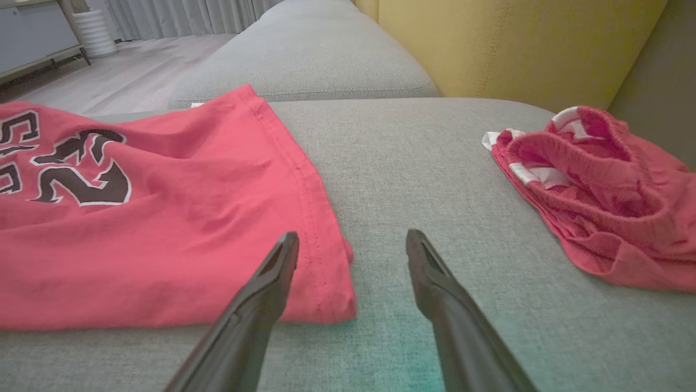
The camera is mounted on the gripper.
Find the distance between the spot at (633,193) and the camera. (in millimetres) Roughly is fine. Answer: 145 millimeters.
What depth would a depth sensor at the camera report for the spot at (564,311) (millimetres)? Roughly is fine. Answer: 131 millimeters.
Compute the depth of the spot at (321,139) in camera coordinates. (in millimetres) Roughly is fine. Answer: 247 millimeters.
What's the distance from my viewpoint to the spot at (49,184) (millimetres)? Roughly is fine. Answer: 183 millimeters.
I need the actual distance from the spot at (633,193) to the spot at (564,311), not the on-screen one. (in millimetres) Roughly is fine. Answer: 82 millimeters.
